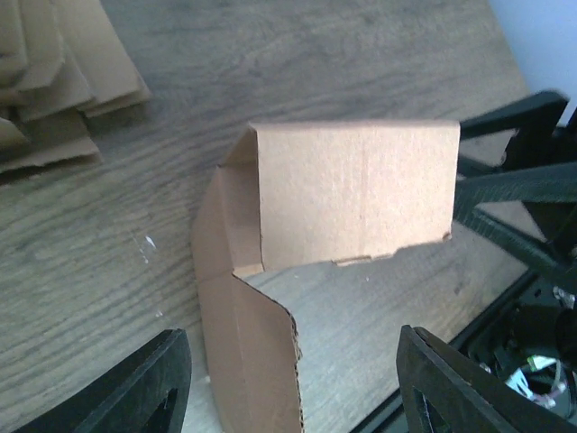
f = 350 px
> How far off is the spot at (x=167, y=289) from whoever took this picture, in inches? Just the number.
12.3
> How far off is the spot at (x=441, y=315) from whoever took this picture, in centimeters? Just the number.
42.7
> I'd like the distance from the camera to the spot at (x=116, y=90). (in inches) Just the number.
11.5
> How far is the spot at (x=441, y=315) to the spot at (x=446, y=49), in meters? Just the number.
0.370
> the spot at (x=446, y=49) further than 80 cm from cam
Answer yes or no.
no
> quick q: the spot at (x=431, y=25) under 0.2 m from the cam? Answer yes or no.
no
